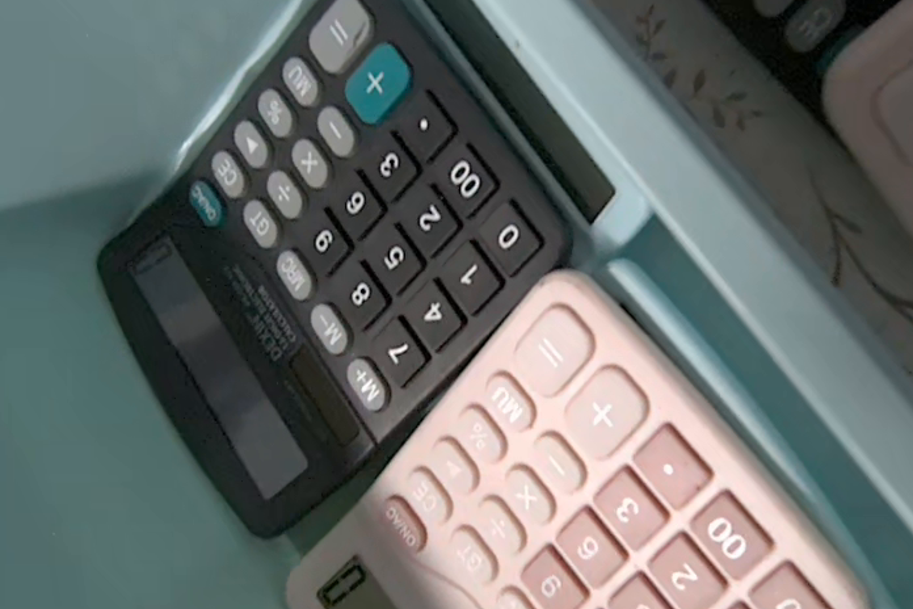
width of the black calculator seen at x=337, y=252 ... 14.8 cm
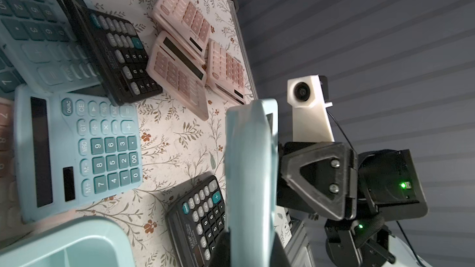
width of the calculator seen at x=77, y=145 ... 13.7 cm
